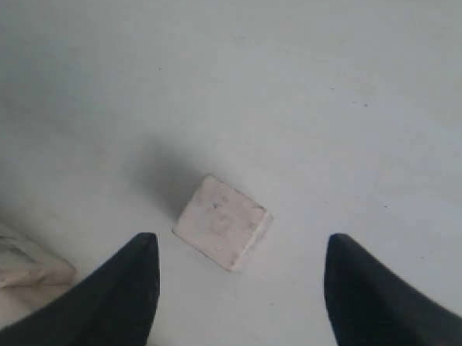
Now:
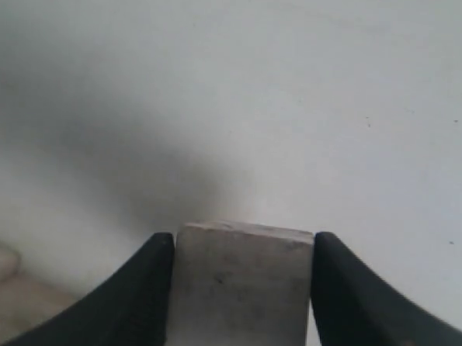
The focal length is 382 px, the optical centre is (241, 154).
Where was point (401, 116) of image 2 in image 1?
[353, 196]
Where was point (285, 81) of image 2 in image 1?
[276, 164]
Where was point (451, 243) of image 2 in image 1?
hidden
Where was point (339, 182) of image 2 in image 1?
[308, 238]
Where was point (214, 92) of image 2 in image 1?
[228, 167]
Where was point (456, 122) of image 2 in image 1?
[392, 204]
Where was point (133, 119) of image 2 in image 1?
[172, 179]
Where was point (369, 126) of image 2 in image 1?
[331, 200]
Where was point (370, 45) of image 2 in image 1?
[334, 147]
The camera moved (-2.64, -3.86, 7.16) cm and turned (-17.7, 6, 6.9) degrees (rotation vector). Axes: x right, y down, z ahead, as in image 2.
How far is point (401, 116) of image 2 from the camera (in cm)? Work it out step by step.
Same point in image 1: (353, 196)
Lens distortion: small
Without the rotation = (353, 196) rotated by (17.7, -6, -6.9) degrees = (309, 66)
Shift in x = 309 - 401 = -92 px
Pixels from centre = 309 - 241 = 68 px
Depth = (focal length * move right - pixels from centre * move ahead) / shift = (382 * (-2.64) - 68 * 7.16) / (-92) = (-1008.48 - 486.88) / (-92) = -1495.36 / (-92) = 16.3 cm
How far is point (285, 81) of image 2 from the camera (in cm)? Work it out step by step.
Same point in image 1: (276, 164)
Lens distortion: small
Without the rotation = (276, 164) rotated by (17.7, -6, -6.9) degrees = (230, 41)
Shift in x = 230 - 285 = -55 px
Pixels from centre = 230 - 241 = -11 px
Depth = (focal length * move right - pixels from centre * move ahead) / shift = (382 * (-2.64) - (-11) * 7.16) / (-55) = (-1008.48 - (-78.76)) / (-55) = -929.72 / (-55) = 16.9 cm
